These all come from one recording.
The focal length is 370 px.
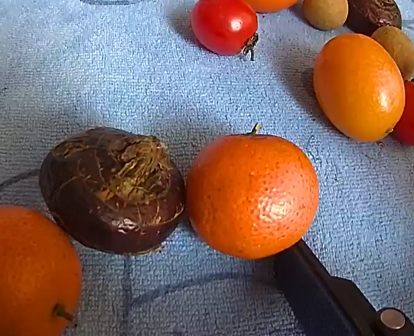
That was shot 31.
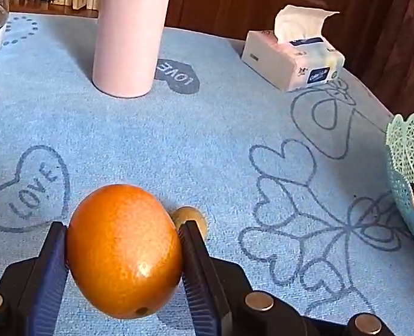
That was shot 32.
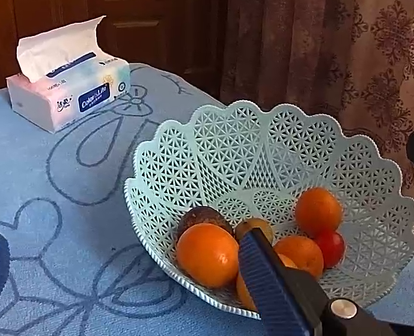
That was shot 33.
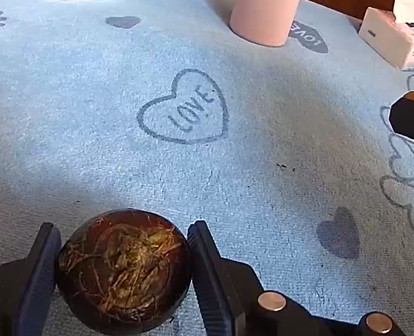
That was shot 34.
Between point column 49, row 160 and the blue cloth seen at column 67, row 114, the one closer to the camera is point column 49, row 160.
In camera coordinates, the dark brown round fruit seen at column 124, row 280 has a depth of 9.9 cm.
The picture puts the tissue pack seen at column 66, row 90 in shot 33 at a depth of 37.0 cm.
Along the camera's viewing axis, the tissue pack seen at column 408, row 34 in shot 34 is 40.6 cm out.
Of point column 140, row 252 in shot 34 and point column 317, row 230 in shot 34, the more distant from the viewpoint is point column 317, row 230 in shot 34.
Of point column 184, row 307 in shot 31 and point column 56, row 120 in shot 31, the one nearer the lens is point column 184, row 307 in shot 31.
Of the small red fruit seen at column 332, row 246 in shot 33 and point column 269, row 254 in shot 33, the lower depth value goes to point column 269, row 254 in shot 33.
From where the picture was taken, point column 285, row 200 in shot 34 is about 21.1 cm away.
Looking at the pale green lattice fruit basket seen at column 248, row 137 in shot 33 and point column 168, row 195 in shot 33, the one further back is the pale green lattice fruit basket seen at column 248, row 137 in shot 33.
